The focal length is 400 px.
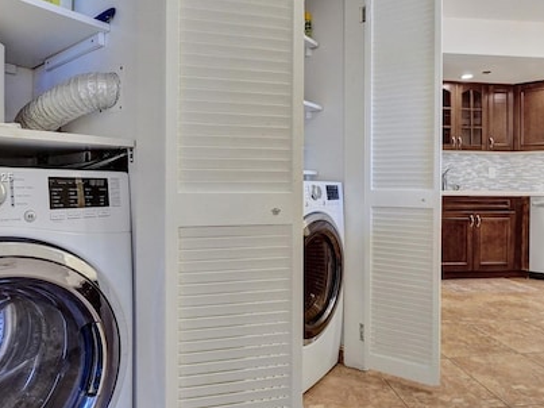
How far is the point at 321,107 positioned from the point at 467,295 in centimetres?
240

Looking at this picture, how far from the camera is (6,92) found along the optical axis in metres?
1.43

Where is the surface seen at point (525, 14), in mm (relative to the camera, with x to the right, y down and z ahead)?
(2215, -1657, 3362)

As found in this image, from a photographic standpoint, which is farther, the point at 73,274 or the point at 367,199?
the point at 367,199

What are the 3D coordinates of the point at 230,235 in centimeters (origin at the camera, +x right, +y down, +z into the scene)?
(-10, 8, 100)

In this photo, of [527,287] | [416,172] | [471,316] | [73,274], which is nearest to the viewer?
[73,274]

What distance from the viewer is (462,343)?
242cm

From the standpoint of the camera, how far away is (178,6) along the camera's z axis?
918 mm

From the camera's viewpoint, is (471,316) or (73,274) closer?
(73,274)

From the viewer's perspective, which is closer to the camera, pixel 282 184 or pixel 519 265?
pixel 282 184

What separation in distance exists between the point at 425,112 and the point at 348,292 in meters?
0.98

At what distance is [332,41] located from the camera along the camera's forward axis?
2.12 metres

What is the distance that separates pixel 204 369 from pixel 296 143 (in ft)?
1.99

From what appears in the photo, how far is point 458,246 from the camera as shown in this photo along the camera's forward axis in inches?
163

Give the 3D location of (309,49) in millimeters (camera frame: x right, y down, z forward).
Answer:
(215, -879, 2202)

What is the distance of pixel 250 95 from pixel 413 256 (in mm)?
1287

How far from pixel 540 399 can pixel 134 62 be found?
82.8 inches

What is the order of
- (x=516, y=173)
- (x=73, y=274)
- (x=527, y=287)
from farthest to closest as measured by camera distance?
1. (x=516, y=173)
2. (x=527, y=287)
3. (x=73, y=274)

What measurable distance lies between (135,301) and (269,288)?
0.35 meters

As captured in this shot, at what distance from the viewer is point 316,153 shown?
2.22m

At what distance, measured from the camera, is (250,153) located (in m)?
1.01

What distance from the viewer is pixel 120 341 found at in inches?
39.8

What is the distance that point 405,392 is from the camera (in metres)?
1.85
